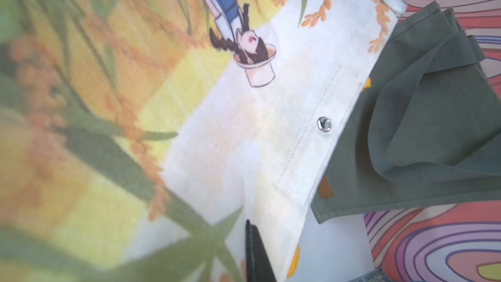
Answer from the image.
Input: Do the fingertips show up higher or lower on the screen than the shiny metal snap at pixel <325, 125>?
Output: The fingertips are lower in the photo.
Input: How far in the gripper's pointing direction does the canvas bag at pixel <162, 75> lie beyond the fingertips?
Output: Approximately 1 in.
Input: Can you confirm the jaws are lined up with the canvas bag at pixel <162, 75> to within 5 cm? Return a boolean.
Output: false
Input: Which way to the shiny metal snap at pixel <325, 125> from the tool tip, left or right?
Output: right
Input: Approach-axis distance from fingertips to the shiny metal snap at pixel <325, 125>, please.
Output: About 2 in along the axis.
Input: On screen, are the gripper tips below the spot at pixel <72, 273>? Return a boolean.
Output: False.
